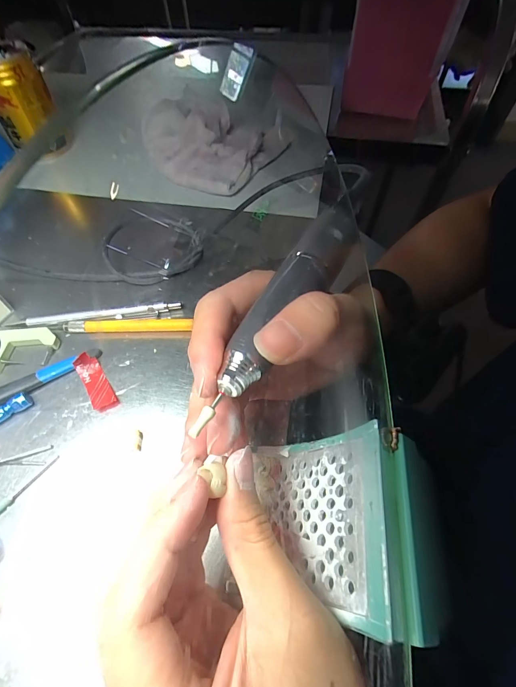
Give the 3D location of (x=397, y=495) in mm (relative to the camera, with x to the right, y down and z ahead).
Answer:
(58, 64, 129)

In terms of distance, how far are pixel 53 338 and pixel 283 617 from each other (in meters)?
0.243

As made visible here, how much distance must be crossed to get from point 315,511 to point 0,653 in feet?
0.556

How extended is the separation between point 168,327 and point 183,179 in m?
0.184

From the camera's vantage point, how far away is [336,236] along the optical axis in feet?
0.556

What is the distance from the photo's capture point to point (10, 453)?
0.192 meters

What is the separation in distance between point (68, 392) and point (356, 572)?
8.13 inches

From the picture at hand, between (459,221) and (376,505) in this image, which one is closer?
(376,505)

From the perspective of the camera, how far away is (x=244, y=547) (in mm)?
108

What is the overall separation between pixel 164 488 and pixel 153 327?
121 millimetres

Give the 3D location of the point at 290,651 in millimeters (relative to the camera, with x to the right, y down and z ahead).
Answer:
(10, 96, 91)

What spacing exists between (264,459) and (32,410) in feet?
0.535

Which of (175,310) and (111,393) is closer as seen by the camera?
(111,393)

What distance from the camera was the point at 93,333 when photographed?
246mm

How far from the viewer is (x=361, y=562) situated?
0.114 metres

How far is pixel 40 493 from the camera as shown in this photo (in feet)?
0.587

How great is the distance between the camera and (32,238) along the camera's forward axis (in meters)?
0.308

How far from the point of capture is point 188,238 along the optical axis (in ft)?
0.984

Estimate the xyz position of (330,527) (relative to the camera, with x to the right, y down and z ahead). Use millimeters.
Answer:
(31, 81, 132)

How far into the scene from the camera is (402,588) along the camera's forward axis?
0.367 feet

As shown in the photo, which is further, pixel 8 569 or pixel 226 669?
pixel 8 569

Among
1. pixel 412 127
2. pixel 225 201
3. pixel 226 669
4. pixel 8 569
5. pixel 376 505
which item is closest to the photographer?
pixel 226 669

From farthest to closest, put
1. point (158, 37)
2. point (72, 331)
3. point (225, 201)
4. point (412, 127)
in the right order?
point (158, 37)
point (412, 127)
point (225, 201)
point (72, 331)
